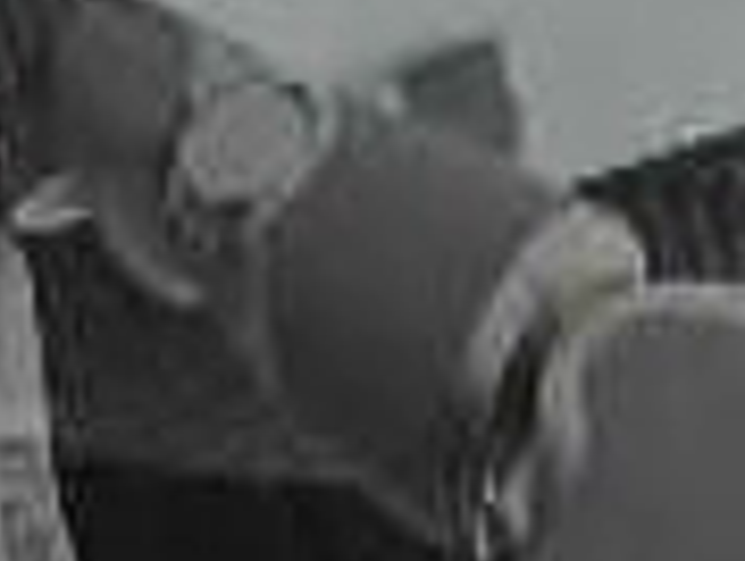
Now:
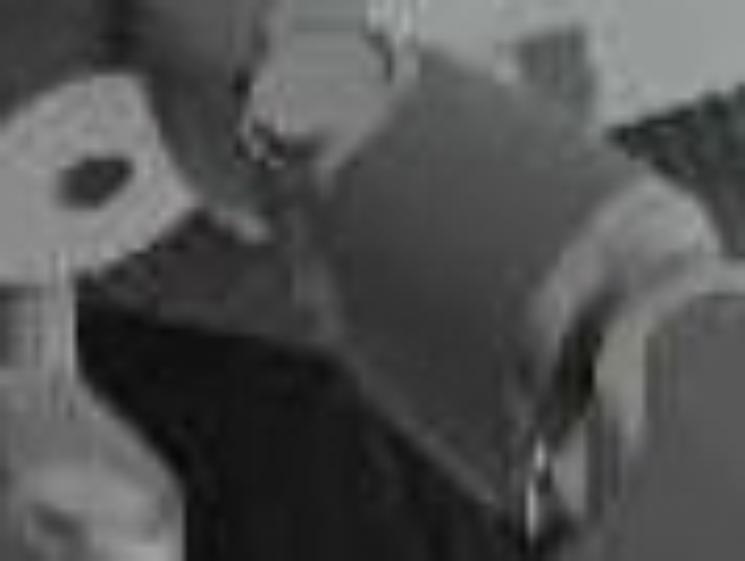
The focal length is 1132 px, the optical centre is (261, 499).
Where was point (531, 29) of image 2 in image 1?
[423, 40]
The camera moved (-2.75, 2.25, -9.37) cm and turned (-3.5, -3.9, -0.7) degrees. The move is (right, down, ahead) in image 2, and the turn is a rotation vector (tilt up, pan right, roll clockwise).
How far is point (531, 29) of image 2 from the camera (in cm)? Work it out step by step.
Match in image 1: (423, 40)
Lens distortion: too large to triangulate
Depth ≈ 26.3 cm
